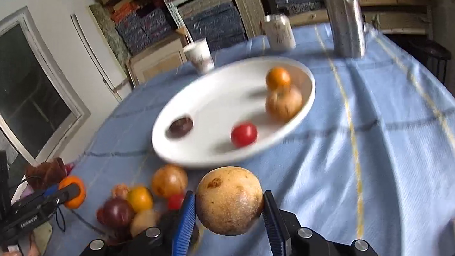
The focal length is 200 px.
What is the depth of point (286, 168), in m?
0.201
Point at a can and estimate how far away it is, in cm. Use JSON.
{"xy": [277, 27], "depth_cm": 37.6}
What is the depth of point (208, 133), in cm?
28.6
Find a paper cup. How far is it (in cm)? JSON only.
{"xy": [197, 52], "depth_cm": 47.8}
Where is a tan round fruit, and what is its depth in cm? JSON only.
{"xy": [229, 204], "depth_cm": 10.3}
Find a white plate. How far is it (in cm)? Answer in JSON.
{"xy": [227, 97], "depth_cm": 34.1}
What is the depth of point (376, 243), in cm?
10.6
